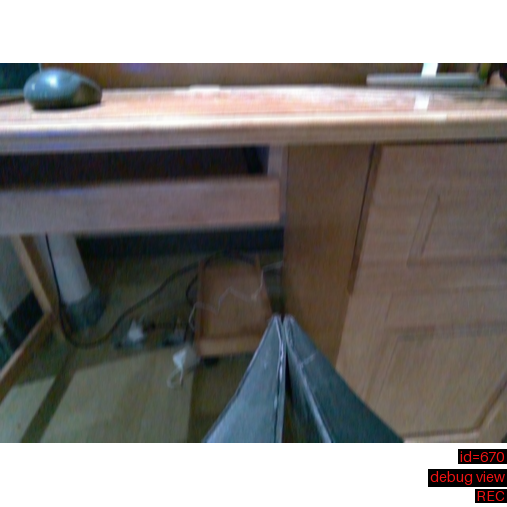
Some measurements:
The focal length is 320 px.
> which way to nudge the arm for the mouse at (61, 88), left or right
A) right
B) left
B) left
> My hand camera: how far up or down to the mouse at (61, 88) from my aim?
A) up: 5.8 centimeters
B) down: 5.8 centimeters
A) up: 5.8 centimeters
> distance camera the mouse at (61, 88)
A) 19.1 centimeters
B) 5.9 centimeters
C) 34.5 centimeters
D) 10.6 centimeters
C) 34.5 centimeters
